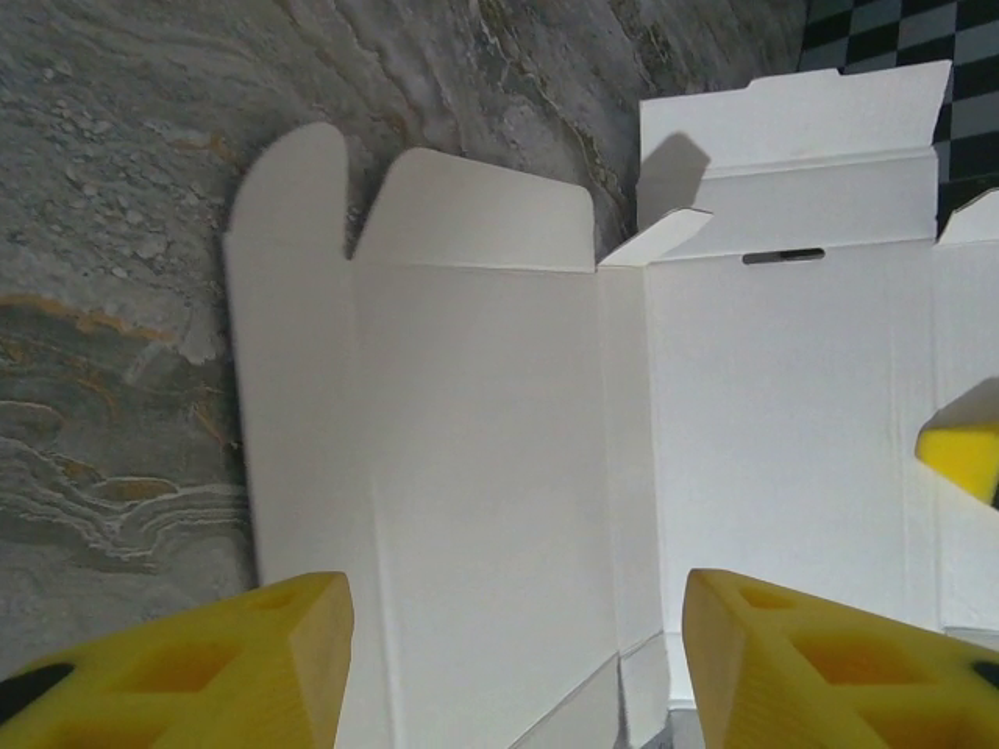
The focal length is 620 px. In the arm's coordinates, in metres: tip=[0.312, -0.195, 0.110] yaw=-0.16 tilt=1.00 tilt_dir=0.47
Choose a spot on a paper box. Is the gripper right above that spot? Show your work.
Paper box: at (515, 433)
Going straight down, the gripper lands at: (219, 532)
Offset right in the picture ≈ 0.118 m
Offset up in the picture ≈ 0.023 m
Picture right, in the arm's axes = (cos(yaw), sin(yaw)) = (cos(-0.16), sin(-0.16)) = (0.987, -0.159)
Picture up, in the arm's axes = (-sin(yaw), cos(yaw)) = (0.159, 0.987)
Move = offset right × picture right + offset up × picture up = 0.118 × (0.987, -0.159) + 0.023 × (0.159, 0.987) = (0.120, 0.004) m
Target = tip + move = (0.312, -0.195) + (0.120, 0.004) = (0.432, -0.191) m
Length of the move = √(0.120² + 0.004²) = 0.120 m
Lined up (within 0.02 m)? 0.120 ≥ 0.02, so no
